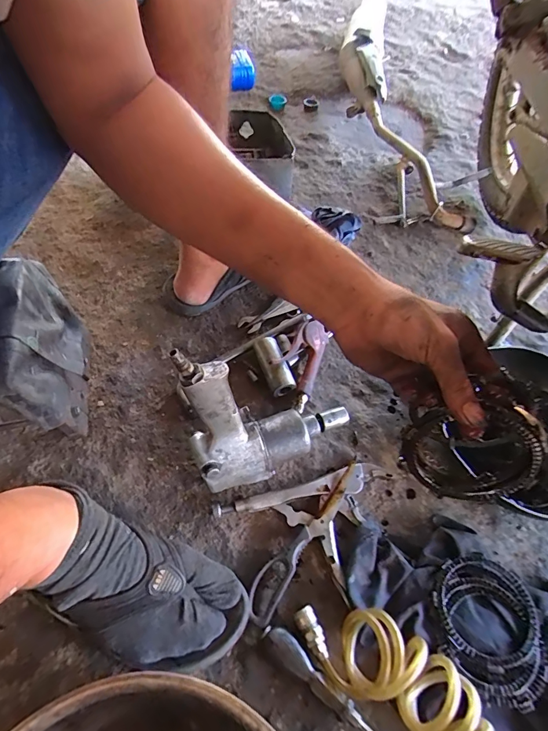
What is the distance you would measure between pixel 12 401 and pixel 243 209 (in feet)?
1.03

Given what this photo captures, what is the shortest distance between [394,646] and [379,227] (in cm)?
70.1

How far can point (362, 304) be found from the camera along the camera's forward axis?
0.32 meters

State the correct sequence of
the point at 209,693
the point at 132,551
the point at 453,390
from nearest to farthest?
the point at 453,390, the point at 209,693, the point at 132,551

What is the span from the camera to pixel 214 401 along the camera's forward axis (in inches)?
16.97

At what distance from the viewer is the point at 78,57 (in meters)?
0.30

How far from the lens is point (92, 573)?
0.38 metres

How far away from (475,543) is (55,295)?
0.61m

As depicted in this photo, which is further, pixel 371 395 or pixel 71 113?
pixel 371 395

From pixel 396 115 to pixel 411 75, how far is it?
23.1 centimetres

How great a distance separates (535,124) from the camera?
1.725 feet

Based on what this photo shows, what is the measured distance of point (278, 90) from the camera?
3.602 ft

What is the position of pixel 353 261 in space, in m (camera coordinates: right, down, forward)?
(0.062, -0.082, 0.319)

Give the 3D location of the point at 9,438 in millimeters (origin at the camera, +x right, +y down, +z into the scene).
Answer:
(-349, 97, 537)

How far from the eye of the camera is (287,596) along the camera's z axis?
1.498 ft

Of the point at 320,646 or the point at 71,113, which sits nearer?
the point at 71,113

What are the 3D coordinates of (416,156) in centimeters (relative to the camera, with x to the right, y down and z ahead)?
(27.6, -40.7, 79.1)

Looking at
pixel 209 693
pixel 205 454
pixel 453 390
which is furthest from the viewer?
pixel 205 454

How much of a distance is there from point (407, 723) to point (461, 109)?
49.75 inches

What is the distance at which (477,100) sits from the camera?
106.9 centimetres

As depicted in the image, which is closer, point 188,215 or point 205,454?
point 188,215

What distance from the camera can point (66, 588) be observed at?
37.5 centimetres

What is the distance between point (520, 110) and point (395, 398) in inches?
19.70
